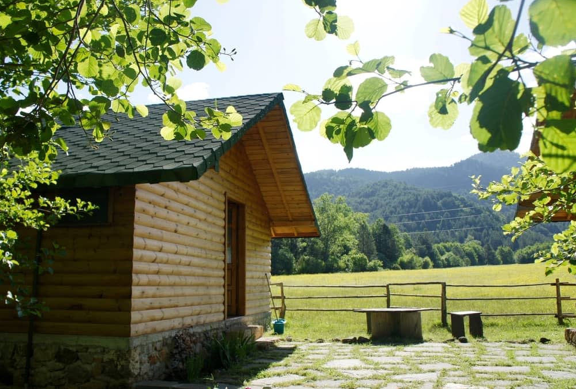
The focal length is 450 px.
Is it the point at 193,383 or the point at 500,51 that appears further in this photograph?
the point at 193,383

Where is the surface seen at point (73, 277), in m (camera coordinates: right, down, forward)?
(-2.62, 1.02, 5.54)

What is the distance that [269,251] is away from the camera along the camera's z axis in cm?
1173

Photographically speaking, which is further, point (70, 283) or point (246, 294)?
point (246, 294)

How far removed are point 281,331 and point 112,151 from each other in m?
6.52

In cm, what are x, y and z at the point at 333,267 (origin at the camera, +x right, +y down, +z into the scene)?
(671, 1073, 6625)

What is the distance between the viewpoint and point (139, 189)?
5539 mm

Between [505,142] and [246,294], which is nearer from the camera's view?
[505,142]

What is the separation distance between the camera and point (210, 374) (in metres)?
6.39

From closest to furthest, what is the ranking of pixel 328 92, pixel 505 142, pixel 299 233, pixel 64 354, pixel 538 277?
1. pixel 505 142
2. pixel 328 92
3. pixel 64 354
4. pixel 299 233
5. pixel 538 277

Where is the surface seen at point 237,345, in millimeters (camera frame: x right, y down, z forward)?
(-824, 2468, 7387)

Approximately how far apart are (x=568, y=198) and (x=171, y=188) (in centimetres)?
485

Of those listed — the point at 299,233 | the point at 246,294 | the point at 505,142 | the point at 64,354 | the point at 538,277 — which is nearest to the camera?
the point at 505,142

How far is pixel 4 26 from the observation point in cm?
253

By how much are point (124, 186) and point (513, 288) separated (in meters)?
26.2

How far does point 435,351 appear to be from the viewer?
27.7 ft

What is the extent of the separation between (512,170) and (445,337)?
25.9 ft

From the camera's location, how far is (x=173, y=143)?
6.16m

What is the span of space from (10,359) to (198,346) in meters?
2.49

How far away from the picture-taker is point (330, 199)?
75250mm

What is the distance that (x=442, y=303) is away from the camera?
518 inches

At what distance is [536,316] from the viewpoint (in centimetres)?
1425

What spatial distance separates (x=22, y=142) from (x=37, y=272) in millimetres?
3822
